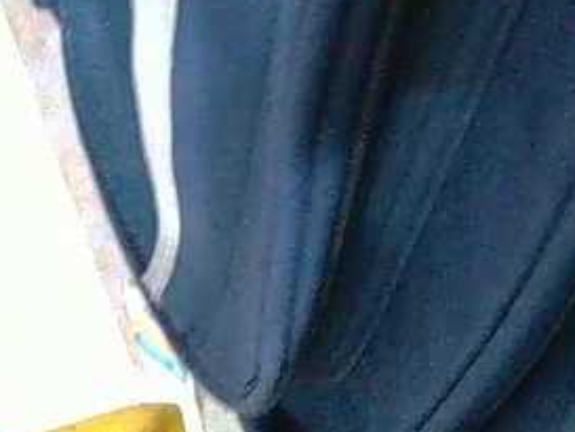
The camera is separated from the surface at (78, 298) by 73.4 cm.
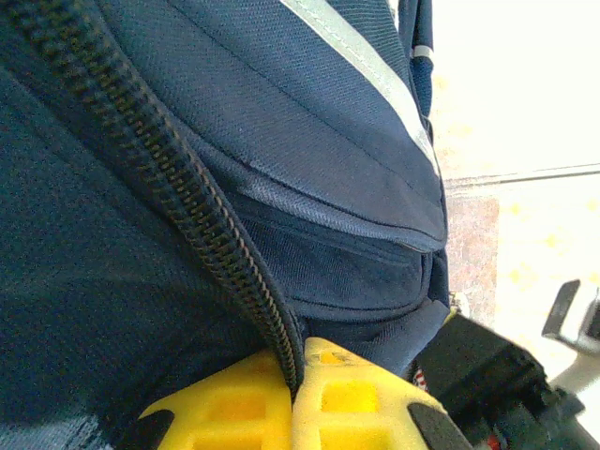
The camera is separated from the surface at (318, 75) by 10.0 cm.
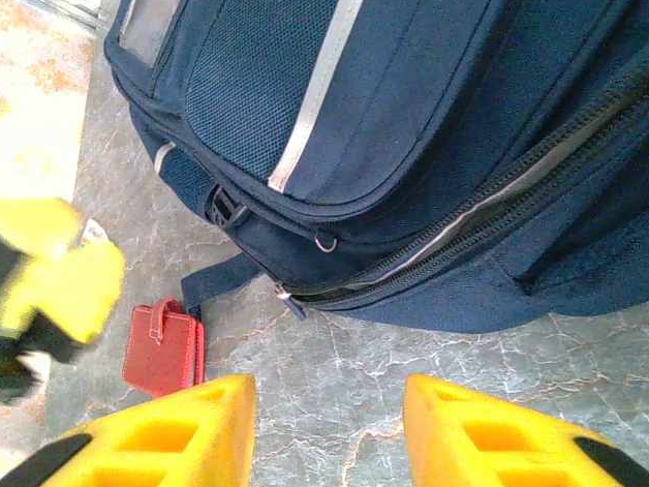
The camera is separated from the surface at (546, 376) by 17.3 cm.
